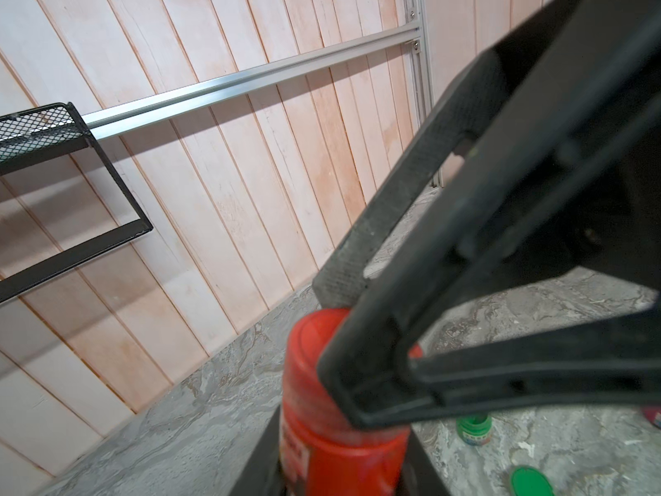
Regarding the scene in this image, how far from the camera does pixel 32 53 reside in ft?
1.123

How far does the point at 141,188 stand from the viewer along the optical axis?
423mm

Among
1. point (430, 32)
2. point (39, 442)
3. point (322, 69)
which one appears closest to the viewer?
point (39, 442)

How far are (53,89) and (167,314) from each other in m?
0.317

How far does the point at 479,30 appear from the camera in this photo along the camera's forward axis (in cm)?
58.8

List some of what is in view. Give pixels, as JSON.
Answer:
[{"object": "red jar", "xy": [346, 451]}]

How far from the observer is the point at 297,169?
0.567 m

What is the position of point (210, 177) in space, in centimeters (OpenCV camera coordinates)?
(-20.2, -11.0, 47.5)

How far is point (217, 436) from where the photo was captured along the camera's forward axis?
37.2cm

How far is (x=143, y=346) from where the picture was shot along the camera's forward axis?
44.9 centimetres

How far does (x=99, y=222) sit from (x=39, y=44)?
20.4 centimetres

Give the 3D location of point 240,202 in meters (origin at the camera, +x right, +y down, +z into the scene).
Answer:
(-0.164, -0.077, 0.511)

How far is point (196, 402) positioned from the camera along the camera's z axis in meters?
0.433

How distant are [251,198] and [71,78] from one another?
26.7cm

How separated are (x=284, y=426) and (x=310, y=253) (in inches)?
21.86

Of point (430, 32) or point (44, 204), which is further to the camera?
point (430, 32)

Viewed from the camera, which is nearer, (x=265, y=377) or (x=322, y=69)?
(x=265, y=377)

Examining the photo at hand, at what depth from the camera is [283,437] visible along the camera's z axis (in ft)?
0.215
